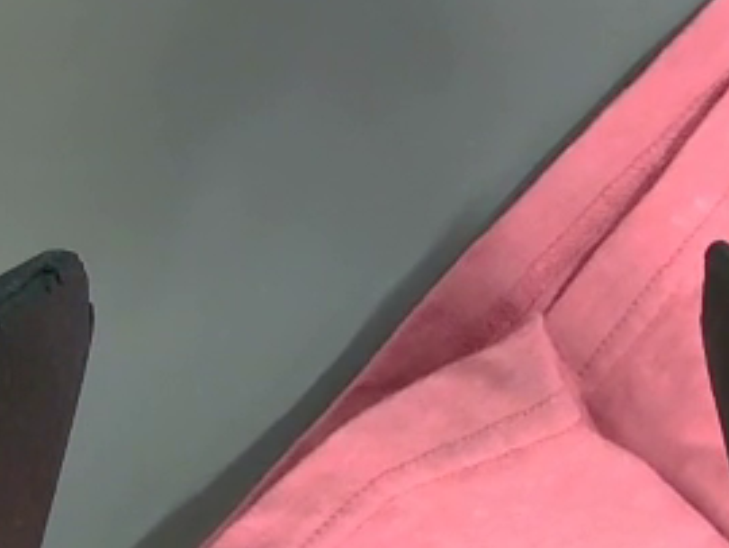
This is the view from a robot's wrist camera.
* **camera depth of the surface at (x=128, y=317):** 0.228 meters.
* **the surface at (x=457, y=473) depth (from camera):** 0.217 meters.
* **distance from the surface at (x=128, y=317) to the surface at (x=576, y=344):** 0.097 meters.
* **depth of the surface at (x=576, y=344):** 0.235 meters.
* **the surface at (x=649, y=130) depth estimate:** 0.228 meters.
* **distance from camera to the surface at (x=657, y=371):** 0.237 meters.
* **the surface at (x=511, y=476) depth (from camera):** 0.214 meters.
